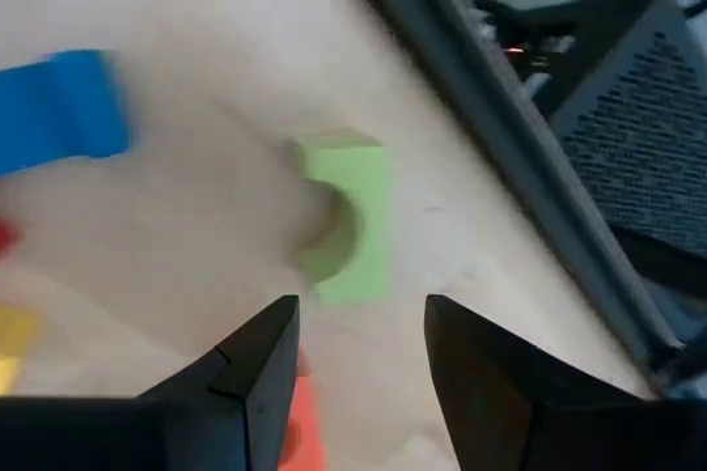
Operator: If I drag the blue arch seen at 11,119 straight away from the green arch seen at 344,223, which way does it move in the image, right or left?
Robot: left
Operator: In this photo, which way should my eyes move to go from the blue arch seen at 11,119 to the green arch seen at 344,223, left or right?
Robot: right
